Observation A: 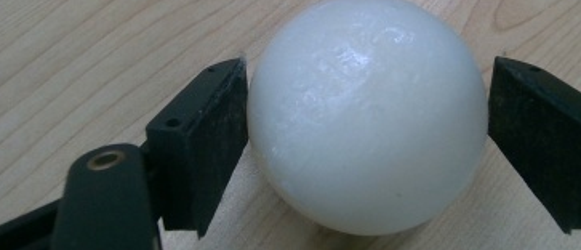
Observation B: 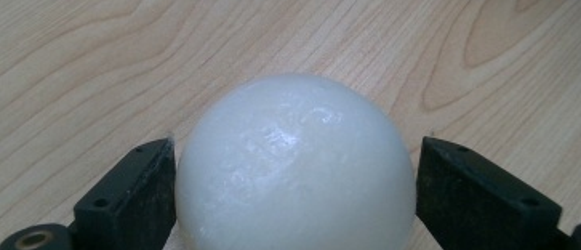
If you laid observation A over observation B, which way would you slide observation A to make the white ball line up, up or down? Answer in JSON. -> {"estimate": "down"}
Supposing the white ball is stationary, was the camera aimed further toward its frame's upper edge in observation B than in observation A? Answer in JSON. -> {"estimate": "yes"}
